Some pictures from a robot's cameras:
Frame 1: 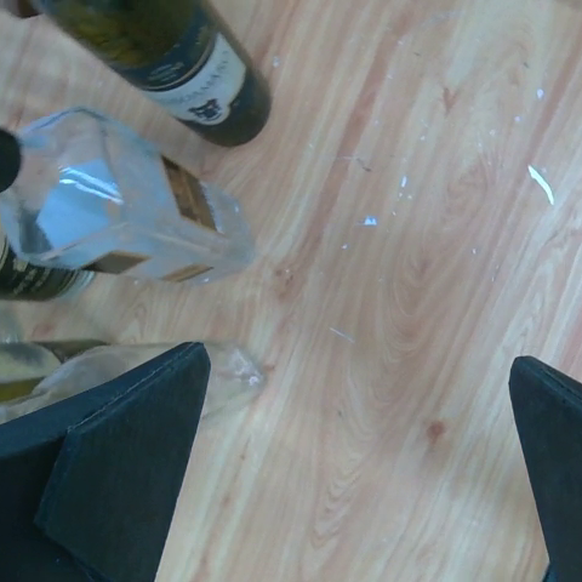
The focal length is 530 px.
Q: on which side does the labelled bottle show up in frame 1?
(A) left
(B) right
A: A
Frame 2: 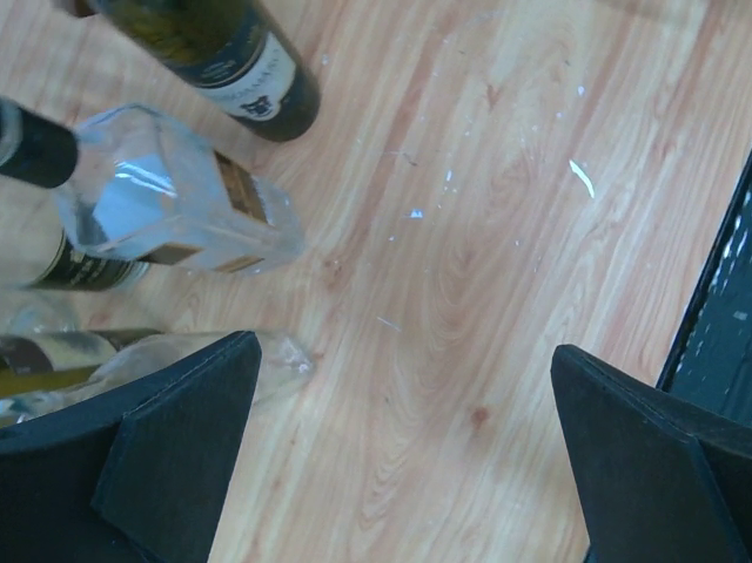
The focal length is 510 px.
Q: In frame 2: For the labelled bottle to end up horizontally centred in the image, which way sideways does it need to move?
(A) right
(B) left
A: A
